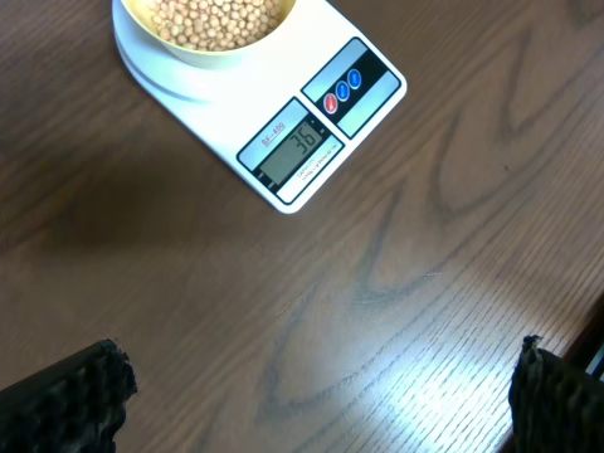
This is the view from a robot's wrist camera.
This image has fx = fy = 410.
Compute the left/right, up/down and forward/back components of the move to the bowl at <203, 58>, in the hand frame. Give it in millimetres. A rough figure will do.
79 left, 54 up, 215 forward
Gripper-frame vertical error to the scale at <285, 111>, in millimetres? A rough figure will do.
13 up
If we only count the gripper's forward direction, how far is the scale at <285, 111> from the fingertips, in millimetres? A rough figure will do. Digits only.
251
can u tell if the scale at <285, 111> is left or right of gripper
left
